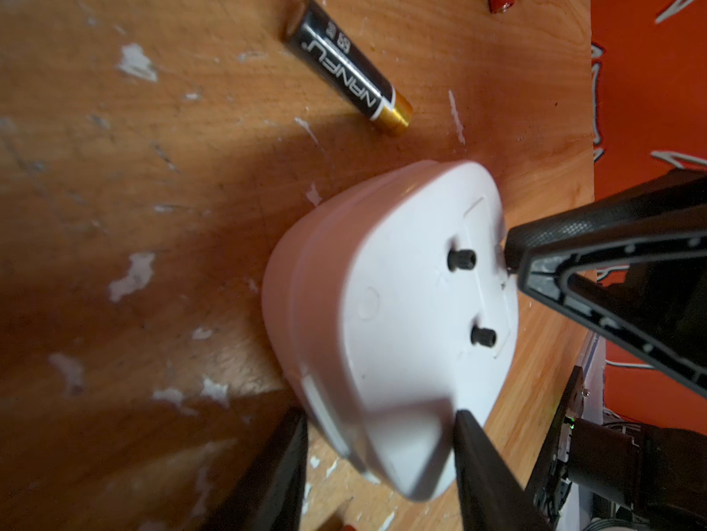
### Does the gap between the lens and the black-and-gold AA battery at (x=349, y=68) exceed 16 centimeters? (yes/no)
No

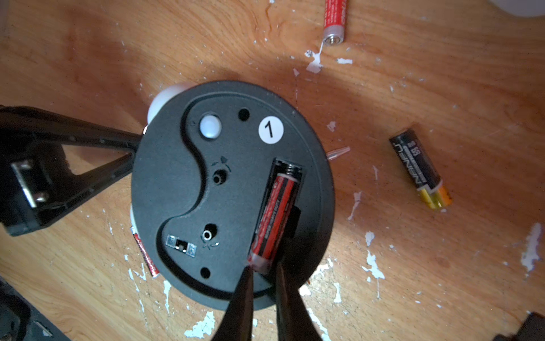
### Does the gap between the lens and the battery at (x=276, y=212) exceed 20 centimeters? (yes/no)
No

